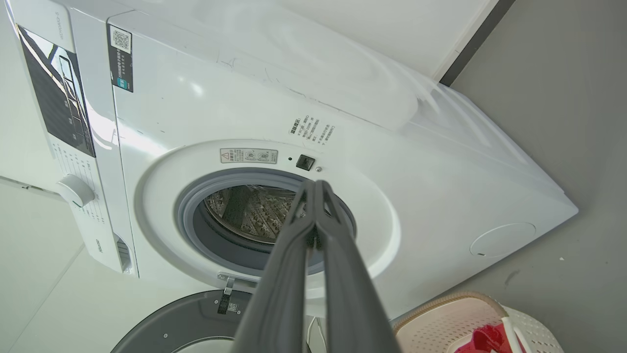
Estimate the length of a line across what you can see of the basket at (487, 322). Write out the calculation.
True span ≈ 24.7 cm
Edges: (397, 322), (539, 322)
Span in pixels = 539 − 397 = 142 px
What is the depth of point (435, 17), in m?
0.71
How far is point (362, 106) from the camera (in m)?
0.31
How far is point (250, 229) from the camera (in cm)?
68.9
